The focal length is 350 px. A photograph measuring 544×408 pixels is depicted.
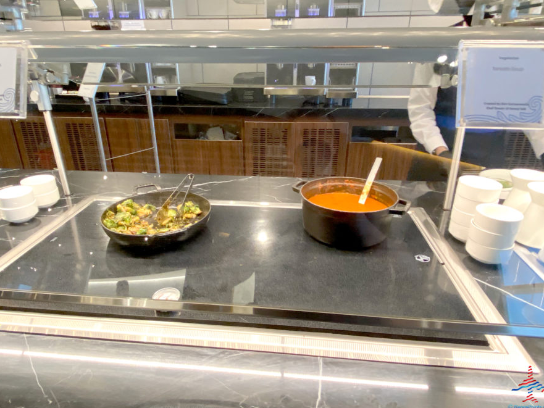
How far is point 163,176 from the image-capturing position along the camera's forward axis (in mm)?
1340

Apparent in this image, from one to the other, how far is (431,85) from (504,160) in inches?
74.4

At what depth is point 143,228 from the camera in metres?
0.81

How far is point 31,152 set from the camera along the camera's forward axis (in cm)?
338

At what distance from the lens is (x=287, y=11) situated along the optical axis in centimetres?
146

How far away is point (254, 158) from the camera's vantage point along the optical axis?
310cm

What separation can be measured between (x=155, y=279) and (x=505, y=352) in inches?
26.6

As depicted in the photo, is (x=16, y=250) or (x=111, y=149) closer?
(x=16, y=250)

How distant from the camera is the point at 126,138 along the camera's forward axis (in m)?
3.18

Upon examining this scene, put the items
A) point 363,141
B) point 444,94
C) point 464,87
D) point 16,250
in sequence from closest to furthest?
1. point 464,87
2. point 16,250
3. point 444,94
4. point 363,141

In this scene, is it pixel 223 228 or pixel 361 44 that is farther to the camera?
pixel 223 228

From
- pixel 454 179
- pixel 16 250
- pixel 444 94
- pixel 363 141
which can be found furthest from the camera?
pixel 363 141

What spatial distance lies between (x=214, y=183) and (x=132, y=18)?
588mm

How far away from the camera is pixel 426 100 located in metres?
1.99

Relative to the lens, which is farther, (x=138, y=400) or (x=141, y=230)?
(x=141, y=230)

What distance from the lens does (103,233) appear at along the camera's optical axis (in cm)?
87

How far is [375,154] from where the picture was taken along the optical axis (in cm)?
292

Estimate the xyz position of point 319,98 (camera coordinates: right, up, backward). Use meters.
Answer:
(0.43, 0.95, -3.13)

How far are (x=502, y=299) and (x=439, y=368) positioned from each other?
0.17m

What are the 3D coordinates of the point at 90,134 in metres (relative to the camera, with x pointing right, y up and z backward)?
(-1.68, 0.64, -3.16)

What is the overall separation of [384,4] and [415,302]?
668mm

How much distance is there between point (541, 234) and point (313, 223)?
47 centimetres

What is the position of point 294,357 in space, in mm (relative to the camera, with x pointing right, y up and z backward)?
(45, -306, -701)
